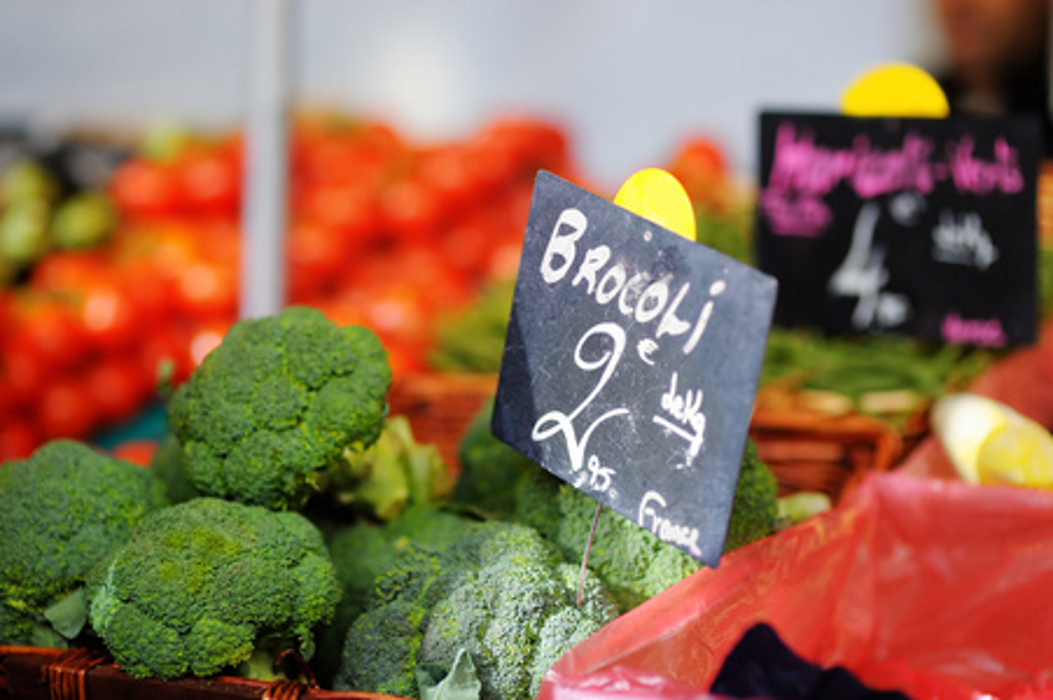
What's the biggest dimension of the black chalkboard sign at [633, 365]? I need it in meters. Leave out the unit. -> 0.220
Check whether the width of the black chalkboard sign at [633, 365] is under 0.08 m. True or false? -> false
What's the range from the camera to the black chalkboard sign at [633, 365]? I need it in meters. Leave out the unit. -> 0.839
